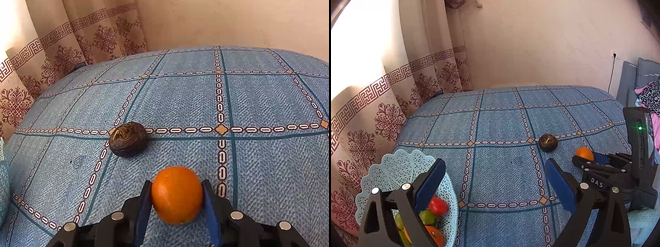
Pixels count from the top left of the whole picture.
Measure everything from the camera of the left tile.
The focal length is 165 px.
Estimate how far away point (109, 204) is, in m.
0.132
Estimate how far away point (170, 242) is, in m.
0.104
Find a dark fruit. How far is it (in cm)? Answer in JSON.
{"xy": [129, 139], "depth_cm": 15.1}
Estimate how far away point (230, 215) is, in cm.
7.7
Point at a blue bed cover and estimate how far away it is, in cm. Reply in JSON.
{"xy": [271, 169], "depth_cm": 12.4}
